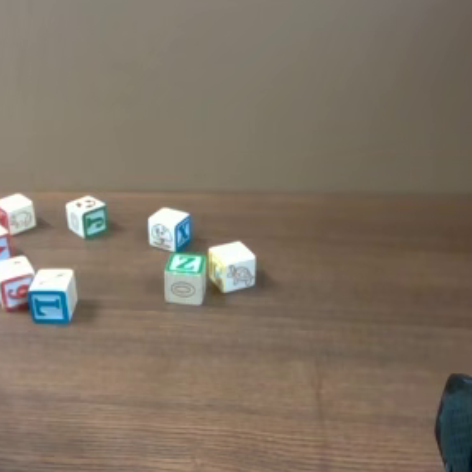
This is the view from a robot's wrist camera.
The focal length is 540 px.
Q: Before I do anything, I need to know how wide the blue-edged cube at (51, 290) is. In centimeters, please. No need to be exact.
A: roughly 4 centimeters
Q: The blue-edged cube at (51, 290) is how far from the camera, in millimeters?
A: Close to 409 millimeters.
